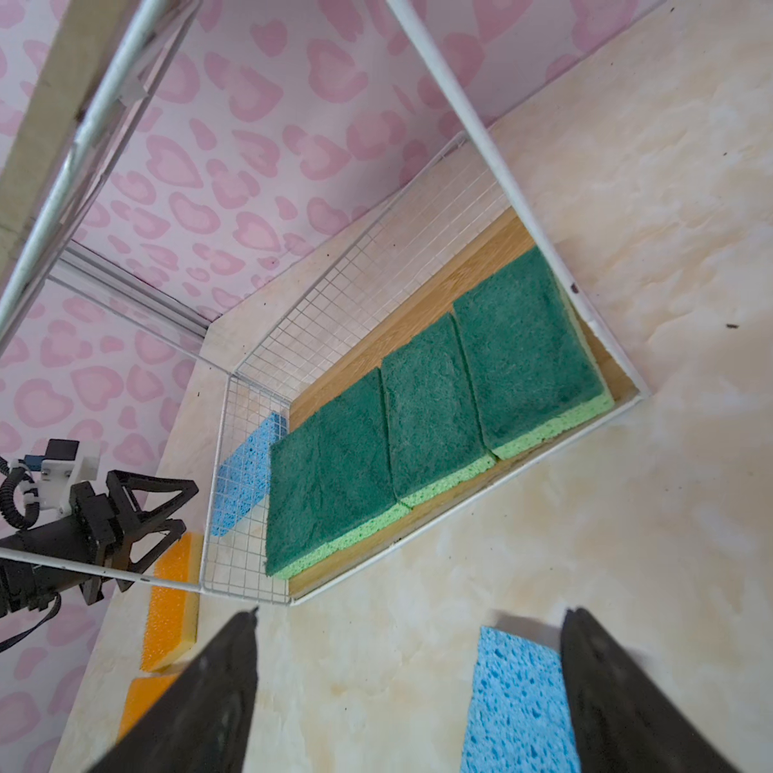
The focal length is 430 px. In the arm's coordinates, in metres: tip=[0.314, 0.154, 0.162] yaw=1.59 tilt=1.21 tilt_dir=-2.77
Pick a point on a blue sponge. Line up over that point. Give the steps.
Blue sponge: pixel (519, 728)
Where the gripper would land: (638, 668)
Gap right in the picture ≈ -0.054 m
Gap up in the picture ≈ -0.021 m
Picture right, in the arm's axes = (cos(yaw), sin(yaw)) = (cos(1.59), sin(1.59)) = (-0.019, 1.000)
Picture up, in the arm's axes = (-sin(yaw), cos(yaw)) = (-1.000, -0.019)
Move = gap right × picture right + gap up × picture up = -0.054 × (-0.019, 1.000) + (-0.021) × (-1.000, -0.019) = (0.022, -0.054) m
Target = tip + move = (0.314, 0.154) + (0.022, -0.054) = (0.336, 0.100) m
Length of the move = √(0.022² + (-0.054)²) = 0.058 m
Lined up already (within 0.02 m)? 0.058 ≥ 0.02, so no
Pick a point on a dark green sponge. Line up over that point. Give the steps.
Dark green sponge: pixel (437, 452)
Where the gripper would land: (638, 668)
Gap right in the picture ≈ -0.077 m
Gap up in the picture ≈ 0.110 m
Picture right, in the arm's axes = (cos(yaw), sin(yaw)) = (cos(1.59), sin(1.59)) = (-0.019, 1.000)
Picture up, in the arm's axes = (-sin(yaw), cos(yaw)) = (-1.000, -0.019)
Move = gap right × picture right + gap up × picture up = -0.077 × (-0.019, 1.000) + 0.110 × (-1.000, -0.019) = (-0.109, -0.079) m
Target = tip + move = (0.314, 0.154) + (-0.109, -0.079) = (0.205, 0.075) m
Length of the move = √((-0.109)² + (-0.079)²) = 0.135 m
Lined up already (within 0.02 m)? 0.135 ≥ 0.02, so no
